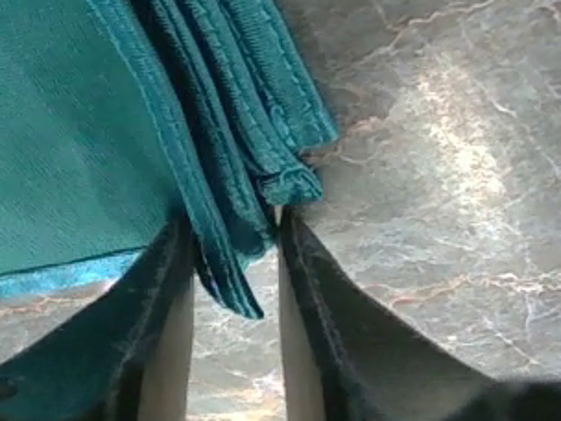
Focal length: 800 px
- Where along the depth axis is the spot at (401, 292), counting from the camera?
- It's about 6.4 inches away.
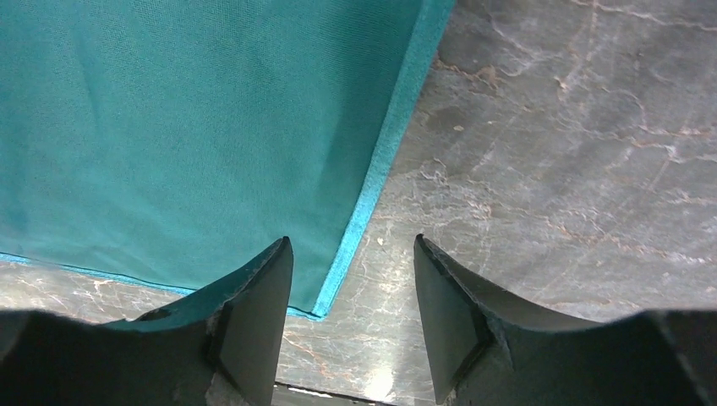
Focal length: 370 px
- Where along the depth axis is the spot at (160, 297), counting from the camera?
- It's about 9.7 inches away.
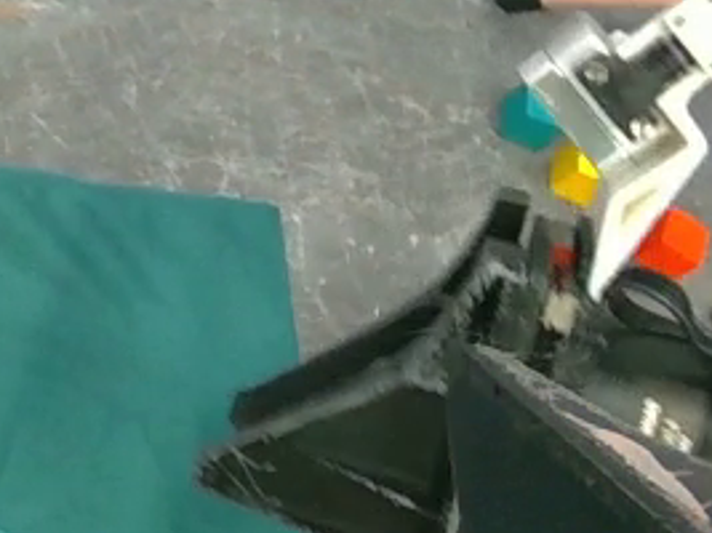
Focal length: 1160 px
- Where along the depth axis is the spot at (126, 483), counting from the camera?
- It's about 18.3 inches away.
